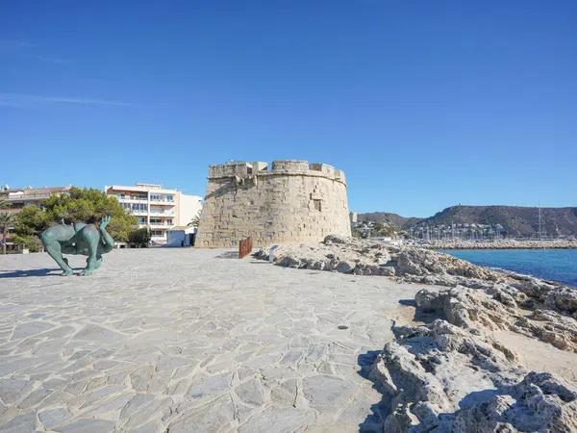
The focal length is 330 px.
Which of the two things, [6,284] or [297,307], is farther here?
[6,284]

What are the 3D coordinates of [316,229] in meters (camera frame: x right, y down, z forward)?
(1.84, 0.84, 21.23)

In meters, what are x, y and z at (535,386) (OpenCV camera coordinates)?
(1.28, 0.88, 1.70)

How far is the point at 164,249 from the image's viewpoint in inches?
849

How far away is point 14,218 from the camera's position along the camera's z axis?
31.5m

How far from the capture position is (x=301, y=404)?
2.47m

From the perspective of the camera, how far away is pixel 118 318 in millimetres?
4730

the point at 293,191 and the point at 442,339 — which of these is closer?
the point at 442,339

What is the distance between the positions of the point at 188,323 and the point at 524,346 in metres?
4.22

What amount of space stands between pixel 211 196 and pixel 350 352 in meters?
19.8

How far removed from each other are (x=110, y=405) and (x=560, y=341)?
5.13m

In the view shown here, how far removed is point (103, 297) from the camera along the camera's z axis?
6.14 m

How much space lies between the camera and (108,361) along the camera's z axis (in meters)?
3.25

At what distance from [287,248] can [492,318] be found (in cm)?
1071

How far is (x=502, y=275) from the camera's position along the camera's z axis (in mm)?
9148

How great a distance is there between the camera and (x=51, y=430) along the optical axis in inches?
85.0

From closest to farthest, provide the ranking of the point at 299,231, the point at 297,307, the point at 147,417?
the point at 147,417 → the point at 297,307 → the point at 299,231

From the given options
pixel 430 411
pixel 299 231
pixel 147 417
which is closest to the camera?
pixel 430 411

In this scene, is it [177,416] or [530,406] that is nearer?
[530,406]

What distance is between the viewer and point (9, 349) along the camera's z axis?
3604mm

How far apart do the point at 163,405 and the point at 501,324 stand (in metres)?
4.52

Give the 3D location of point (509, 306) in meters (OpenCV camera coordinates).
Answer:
(3.79, 1.55, 5.64)

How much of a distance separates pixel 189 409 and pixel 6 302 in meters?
5.47
